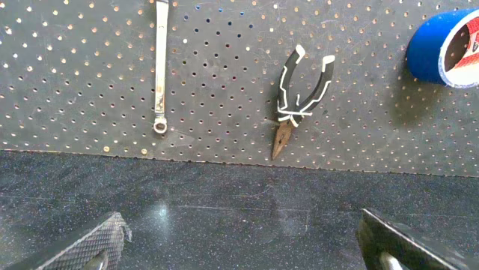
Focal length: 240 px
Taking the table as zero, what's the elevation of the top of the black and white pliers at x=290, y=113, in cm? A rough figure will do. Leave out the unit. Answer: 17
